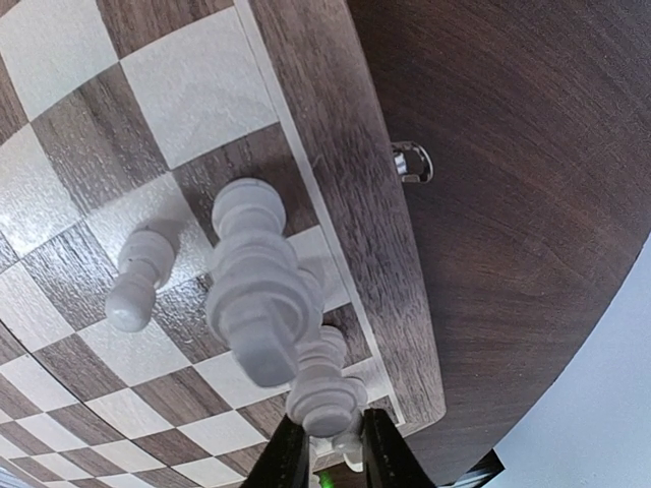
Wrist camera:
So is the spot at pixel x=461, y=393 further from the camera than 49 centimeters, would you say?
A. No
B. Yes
A.
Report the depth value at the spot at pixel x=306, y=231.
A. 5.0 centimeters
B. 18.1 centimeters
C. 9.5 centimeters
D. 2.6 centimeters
C.
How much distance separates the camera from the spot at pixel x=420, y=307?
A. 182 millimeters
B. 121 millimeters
B.
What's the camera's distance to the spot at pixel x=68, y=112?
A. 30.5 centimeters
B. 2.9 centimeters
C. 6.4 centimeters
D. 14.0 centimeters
C.
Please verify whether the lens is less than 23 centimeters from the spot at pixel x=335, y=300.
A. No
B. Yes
B.
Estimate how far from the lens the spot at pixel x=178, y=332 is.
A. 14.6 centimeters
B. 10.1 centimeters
B.
